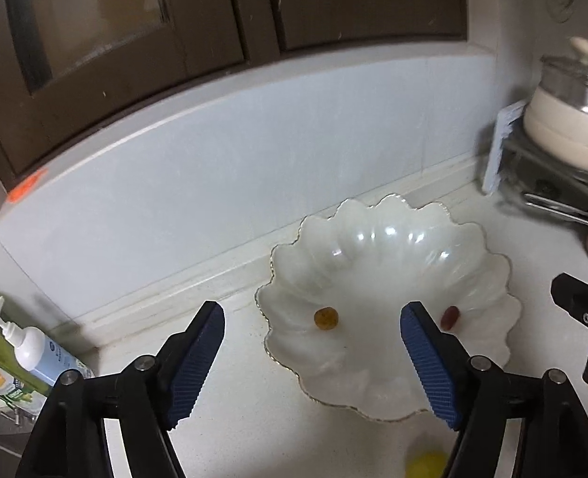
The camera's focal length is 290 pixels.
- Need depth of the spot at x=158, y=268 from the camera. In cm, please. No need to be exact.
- 34 cm
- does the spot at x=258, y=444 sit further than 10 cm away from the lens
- yes
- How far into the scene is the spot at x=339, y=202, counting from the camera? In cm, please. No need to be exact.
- 39 cm
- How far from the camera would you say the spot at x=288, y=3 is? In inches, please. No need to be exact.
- 10 in
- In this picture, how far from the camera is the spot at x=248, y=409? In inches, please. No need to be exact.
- 11 in
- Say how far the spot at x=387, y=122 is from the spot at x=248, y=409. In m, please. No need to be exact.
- 0.39 m
